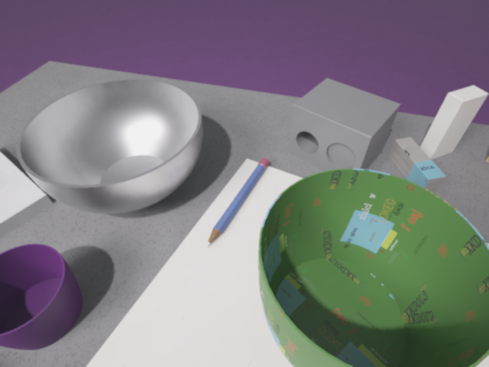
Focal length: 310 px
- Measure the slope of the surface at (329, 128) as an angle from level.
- Roughly 90 deg
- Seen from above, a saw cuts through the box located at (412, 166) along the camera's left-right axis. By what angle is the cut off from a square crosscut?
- Roughly 11 deg
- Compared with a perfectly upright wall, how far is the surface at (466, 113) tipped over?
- Roughly 0 deg
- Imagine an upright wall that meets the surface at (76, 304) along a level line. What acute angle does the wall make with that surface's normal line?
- Roughly 80 deg
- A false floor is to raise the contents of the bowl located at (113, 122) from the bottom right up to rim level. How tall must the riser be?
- Roughly 7 centimetres
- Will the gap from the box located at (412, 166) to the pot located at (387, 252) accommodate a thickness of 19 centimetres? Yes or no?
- No
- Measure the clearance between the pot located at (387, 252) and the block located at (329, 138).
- Roughly 8 centimetres
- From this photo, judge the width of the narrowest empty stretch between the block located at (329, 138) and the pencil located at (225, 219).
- Roughly 3 centimetres
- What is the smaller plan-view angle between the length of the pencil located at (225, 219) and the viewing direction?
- Roughly 29 deg
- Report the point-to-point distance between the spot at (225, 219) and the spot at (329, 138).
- Roughly 12 centimetres
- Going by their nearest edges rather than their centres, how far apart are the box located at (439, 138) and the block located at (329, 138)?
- Roughly 4 centimetres
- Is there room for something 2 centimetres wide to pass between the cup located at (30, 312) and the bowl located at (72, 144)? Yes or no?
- Yes
